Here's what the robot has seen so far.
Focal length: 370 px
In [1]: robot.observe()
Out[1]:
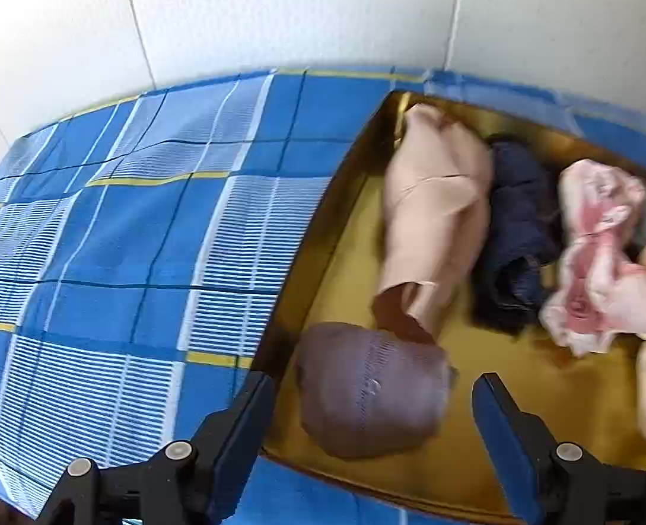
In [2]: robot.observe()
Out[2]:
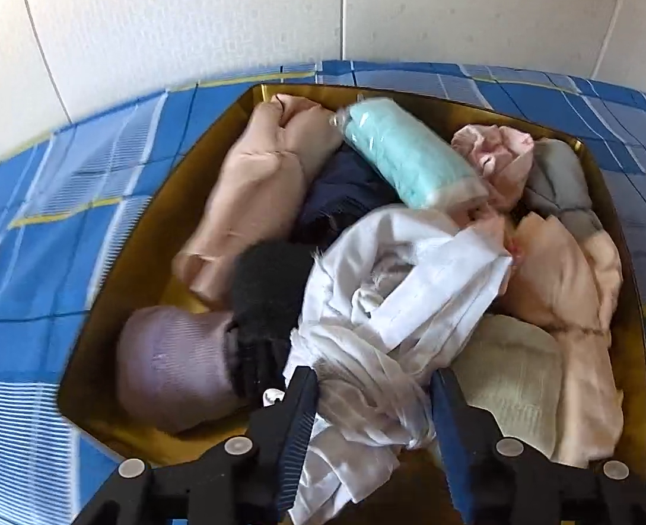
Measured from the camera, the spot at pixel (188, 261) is 18.6cm away.
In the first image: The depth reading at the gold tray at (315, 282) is 21.9cm.
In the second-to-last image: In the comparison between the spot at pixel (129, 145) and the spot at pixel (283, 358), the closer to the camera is the spot at pixel (283, 358).
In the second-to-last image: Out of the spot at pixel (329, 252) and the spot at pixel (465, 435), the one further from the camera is the spot at pixel (329, 252).
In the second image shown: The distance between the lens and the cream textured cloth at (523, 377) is 12.0cm.
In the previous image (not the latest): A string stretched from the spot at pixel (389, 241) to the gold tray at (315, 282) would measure 5.1cm.
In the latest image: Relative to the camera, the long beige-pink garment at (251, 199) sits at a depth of 19.8cm.
